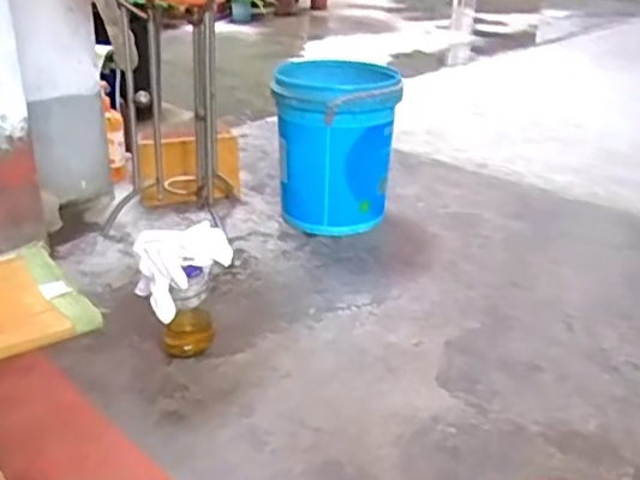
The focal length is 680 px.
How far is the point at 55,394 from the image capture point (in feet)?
3.567

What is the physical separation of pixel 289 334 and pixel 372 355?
15.8cm

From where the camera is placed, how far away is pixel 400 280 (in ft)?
4.848

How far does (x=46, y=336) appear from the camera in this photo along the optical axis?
804mm

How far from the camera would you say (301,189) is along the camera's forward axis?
161.6 cm

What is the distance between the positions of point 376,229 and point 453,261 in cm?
20.5

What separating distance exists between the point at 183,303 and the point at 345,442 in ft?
1.256

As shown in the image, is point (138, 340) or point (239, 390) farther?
point (138, 340)

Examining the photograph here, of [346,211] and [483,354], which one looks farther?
[346,211]

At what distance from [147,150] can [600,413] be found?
3.668ft

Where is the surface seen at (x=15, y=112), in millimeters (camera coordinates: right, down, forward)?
(-604, -253, 1348)

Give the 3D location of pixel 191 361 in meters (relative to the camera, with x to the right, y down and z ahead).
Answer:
(-0.223, 0.211, 1.180)

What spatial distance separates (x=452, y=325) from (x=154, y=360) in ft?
1.824

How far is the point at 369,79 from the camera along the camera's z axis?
5.198 feet

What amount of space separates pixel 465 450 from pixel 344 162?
0.755 metres

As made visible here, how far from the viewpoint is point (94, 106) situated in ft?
5.679

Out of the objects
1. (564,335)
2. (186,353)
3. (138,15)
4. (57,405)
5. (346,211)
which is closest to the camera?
(57,405)

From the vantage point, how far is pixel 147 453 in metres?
0.989

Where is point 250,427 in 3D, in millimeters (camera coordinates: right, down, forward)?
(-107, 288, 1043)

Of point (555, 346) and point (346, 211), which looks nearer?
point (555, 346)

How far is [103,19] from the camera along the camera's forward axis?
193.1cm

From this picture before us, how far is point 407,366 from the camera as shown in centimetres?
118.7

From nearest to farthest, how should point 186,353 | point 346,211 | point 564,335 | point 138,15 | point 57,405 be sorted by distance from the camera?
point 57,405 → point 186,353 → point 564,335 → point 138,15 → point 346,211
